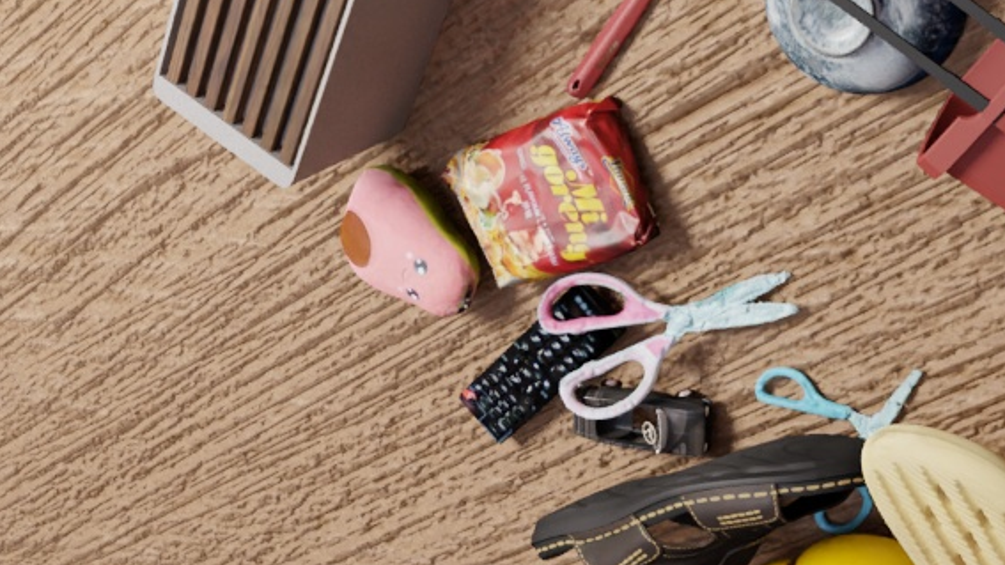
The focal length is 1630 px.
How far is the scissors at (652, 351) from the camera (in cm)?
101.2
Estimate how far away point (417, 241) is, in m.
1.053
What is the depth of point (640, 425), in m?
1.030
